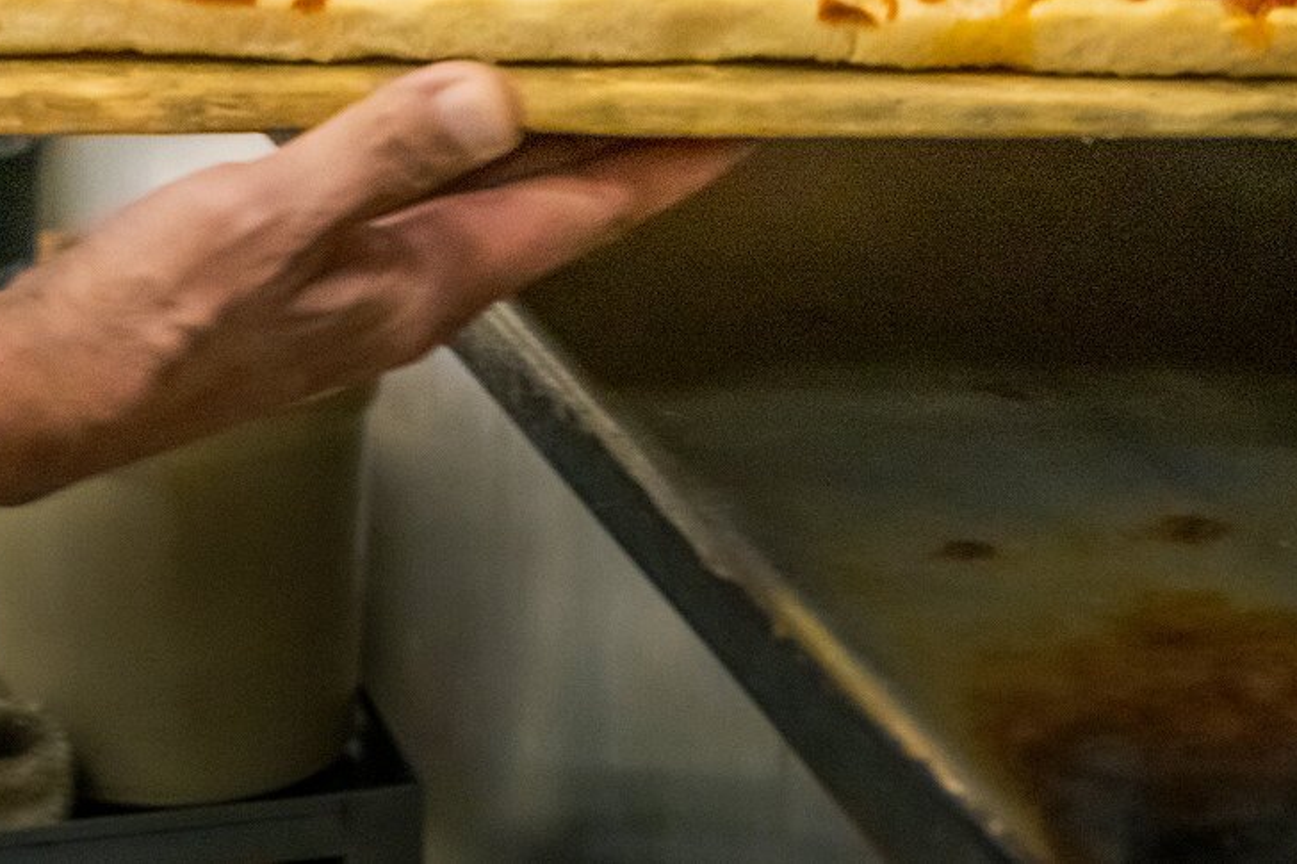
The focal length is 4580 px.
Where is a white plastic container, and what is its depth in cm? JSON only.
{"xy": [191, 608], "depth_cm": 175.5}
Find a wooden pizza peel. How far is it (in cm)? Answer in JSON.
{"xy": [631, 98], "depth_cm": 126.6}
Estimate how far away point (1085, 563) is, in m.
1.223
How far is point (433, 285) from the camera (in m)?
1.232
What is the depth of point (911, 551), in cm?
122.6
